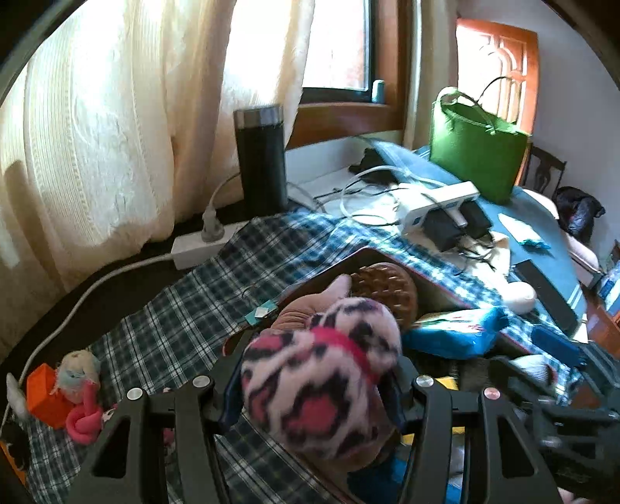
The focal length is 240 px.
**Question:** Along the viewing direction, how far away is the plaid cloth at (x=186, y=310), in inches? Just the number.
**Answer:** 9.6

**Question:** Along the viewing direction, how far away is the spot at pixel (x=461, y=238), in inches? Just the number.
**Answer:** 13.9

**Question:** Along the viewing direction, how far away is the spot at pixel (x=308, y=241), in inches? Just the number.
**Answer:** 12.4

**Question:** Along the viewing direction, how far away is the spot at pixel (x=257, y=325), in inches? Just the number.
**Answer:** 6.6

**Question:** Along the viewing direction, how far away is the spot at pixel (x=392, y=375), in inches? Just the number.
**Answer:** 3.2

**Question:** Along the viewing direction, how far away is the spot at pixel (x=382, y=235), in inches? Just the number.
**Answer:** 15.9

